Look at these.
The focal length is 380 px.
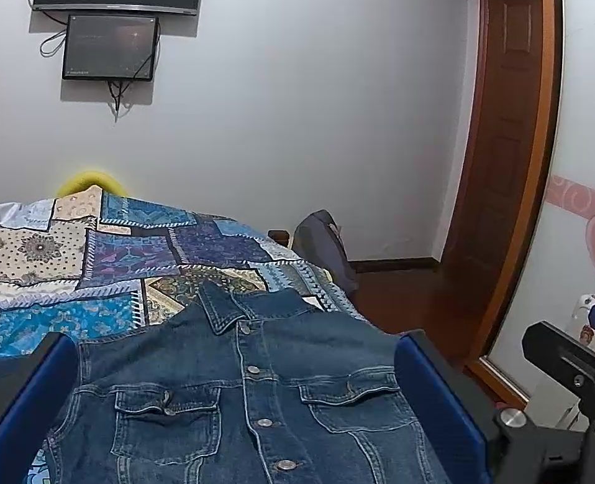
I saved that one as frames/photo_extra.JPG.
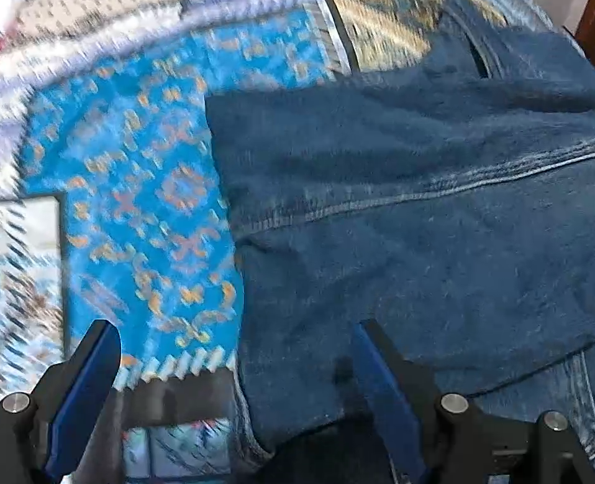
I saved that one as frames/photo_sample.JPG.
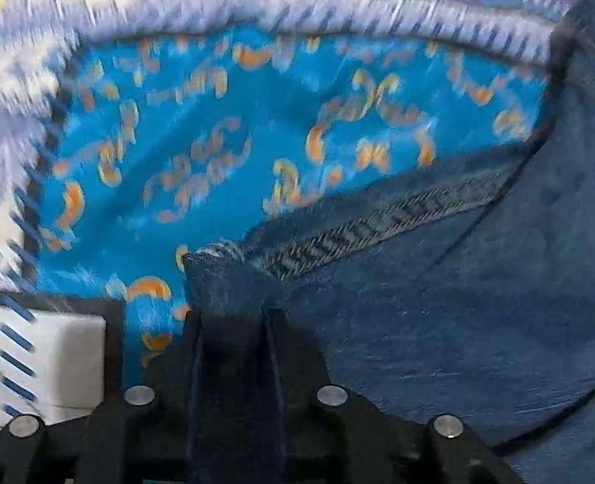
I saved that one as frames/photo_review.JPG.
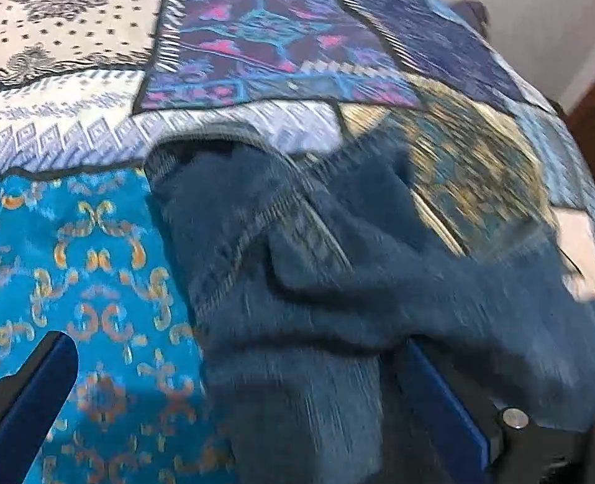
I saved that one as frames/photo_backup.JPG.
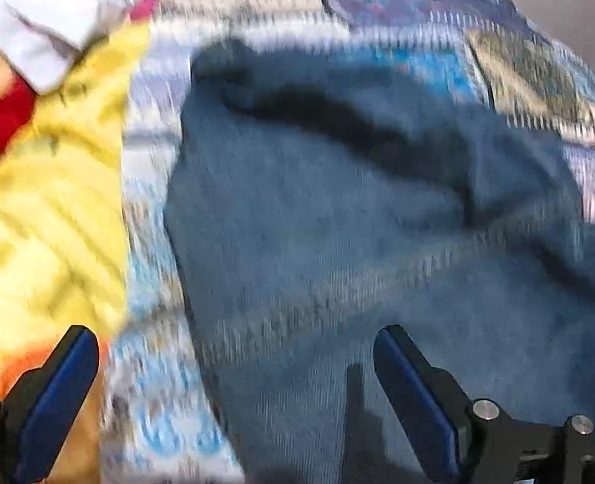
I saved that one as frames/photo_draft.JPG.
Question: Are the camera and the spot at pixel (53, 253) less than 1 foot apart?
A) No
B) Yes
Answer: B) Yes

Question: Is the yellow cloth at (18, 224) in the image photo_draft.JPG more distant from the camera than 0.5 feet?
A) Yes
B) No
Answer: A) Yes

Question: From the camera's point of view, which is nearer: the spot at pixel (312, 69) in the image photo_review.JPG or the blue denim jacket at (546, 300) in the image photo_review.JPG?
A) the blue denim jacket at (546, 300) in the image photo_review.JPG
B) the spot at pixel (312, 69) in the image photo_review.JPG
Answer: A) the blue denim jacket at (546, 300) in the image photo_review.JPG

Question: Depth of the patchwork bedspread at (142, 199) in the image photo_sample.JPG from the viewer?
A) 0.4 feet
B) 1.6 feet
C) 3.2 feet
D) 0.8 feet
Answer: D) 0.8 feet

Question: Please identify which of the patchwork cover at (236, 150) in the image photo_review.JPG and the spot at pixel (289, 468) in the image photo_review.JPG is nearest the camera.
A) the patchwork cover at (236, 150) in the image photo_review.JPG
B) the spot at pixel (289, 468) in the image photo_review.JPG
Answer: B) the spot at pixel (289, 468) in the image photo_review.JPG

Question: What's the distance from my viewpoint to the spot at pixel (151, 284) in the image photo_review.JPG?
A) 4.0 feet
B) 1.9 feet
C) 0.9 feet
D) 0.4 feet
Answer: D) 0.4 feet

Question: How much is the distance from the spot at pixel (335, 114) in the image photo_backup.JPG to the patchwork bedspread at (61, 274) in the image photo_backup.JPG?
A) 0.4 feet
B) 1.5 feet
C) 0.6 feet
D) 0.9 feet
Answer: C) 0.6 feet

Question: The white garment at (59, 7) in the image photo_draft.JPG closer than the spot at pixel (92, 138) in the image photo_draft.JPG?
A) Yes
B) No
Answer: B) No

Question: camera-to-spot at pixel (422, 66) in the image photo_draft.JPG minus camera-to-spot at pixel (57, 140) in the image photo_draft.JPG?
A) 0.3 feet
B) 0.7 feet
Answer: A) 0.3 feet

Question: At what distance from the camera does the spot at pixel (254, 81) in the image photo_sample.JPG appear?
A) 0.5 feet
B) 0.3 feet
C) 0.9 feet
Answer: C) 0.9 feet

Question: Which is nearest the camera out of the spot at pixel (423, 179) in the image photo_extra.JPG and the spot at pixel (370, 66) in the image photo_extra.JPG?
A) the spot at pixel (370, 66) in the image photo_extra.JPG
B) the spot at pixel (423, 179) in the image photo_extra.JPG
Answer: A) the spot at pixel (370, 66) in the image photo_extra.JPG

